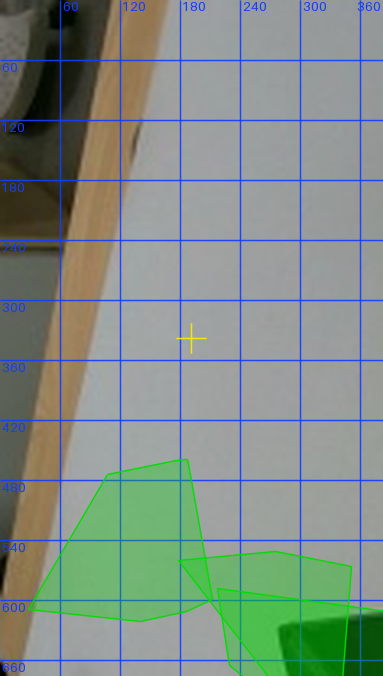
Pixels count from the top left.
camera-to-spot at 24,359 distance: 170.9 centimeters.
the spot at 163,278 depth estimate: 40.4 centimeters.
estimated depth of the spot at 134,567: 45.4 centimeters.
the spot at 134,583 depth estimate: 45.5 centimeters.
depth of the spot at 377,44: 27.3 centimeters.
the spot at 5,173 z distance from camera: 193.9 centimeters.
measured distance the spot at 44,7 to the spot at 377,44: 163.1 centimeters.
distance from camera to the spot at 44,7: 170.8 centimeters.
